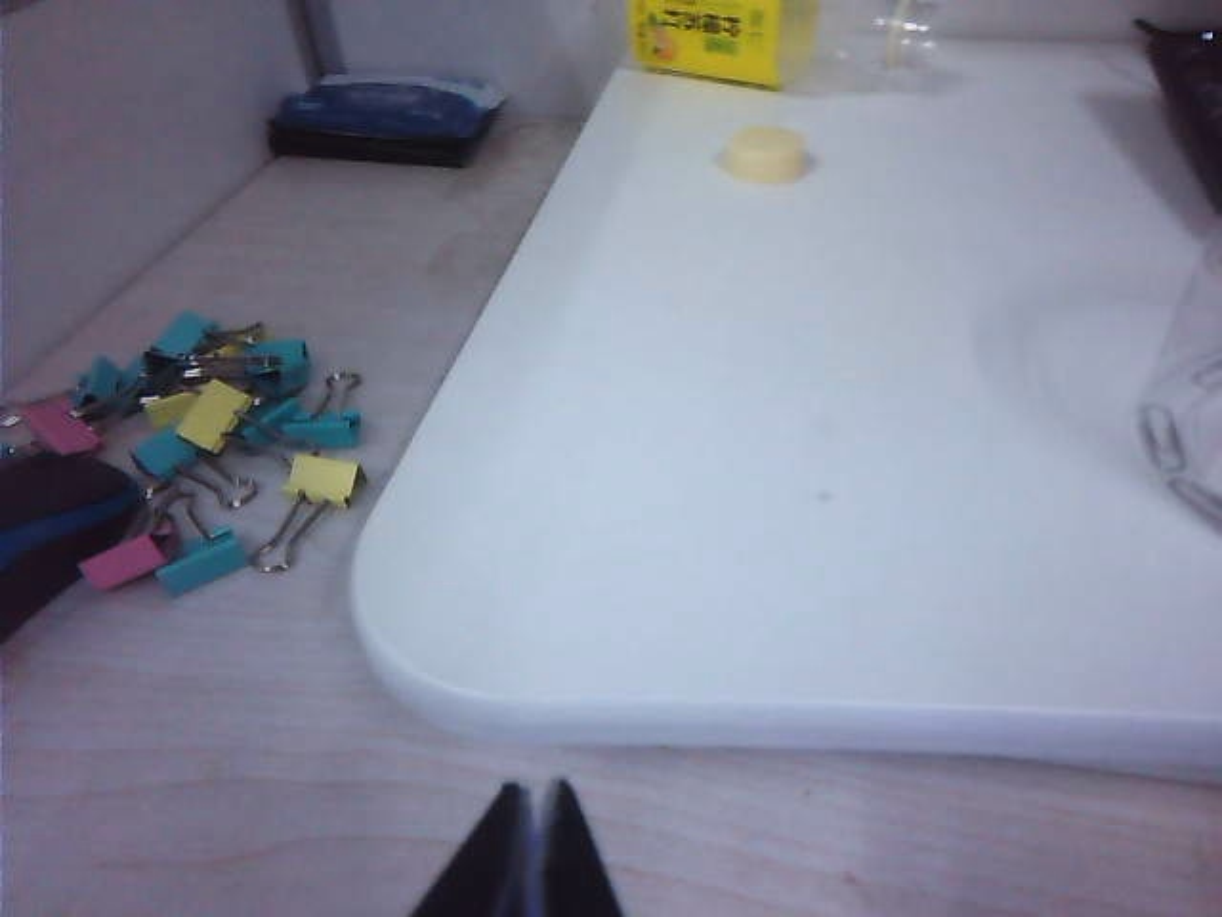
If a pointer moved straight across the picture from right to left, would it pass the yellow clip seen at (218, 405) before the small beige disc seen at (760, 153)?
no
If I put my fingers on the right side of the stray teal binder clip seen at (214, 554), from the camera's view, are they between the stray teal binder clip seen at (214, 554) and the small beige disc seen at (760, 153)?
yes
